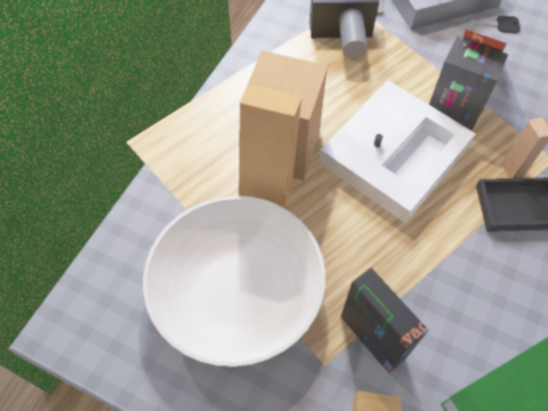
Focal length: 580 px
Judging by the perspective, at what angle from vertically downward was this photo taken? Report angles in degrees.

29 deg

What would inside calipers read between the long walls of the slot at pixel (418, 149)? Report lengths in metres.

0.04 m

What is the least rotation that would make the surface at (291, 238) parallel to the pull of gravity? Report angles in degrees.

41 deg

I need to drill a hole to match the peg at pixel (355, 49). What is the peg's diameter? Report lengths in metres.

0.03 m

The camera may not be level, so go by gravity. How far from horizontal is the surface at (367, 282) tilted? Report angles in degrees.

0 deg

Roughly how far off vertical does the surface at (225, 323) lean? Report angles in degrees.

90 deg

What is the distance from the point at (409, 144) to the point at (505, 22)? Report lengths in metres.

0.23 m

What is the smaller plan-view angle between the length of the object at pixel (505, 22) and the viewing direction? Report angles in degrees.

86 deg

